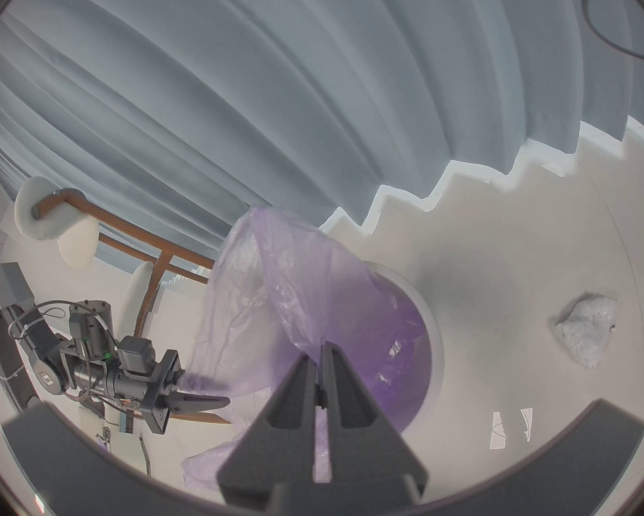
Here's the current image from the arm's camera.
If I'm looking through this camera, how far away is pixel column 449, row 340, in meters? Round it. 0.33
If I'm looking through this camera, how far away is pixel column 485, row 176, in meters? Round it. 0.38
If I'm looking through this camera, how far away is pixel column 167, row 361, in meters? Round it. 0.20
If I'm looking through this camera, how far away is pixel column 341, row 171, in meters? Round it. 0.46
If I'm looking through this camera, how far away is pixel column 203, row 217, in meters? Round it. 0.71
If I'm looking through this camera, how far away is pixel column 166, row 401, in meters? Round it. 0.15
